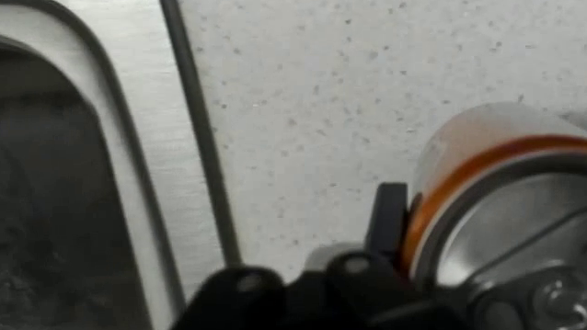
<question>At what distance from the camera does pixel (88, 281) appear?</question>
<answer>I'd estimate 0.480 m.</answer>
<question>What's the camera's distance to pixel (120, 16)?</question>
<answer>0.291 m, roughly.</answer>
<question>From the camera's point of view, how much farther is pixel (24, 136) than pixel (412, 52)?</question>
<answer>Close to 0.184 m.</answer>
